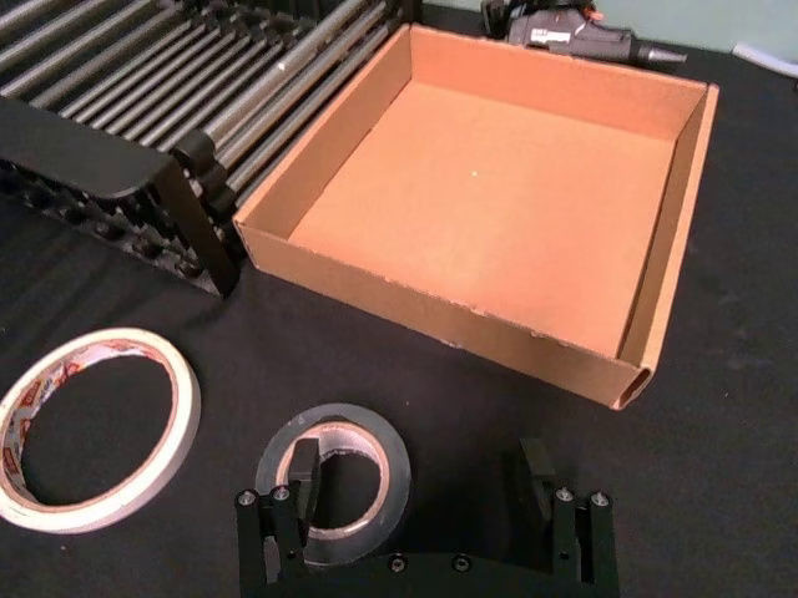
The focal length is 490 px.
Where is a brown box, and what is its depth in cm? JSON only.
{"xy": [489, 193], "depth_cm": 29.6}
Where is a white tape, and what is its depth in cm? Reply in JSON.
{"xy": [26, 398], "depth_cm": 23.0}
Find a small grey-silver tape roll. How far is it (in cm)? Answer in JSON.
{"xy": [344, 429], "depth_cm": 20.7}
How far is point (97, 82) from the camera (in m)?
0.370
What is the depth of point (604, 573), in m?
0.137
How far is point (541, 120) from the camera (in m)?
0.333
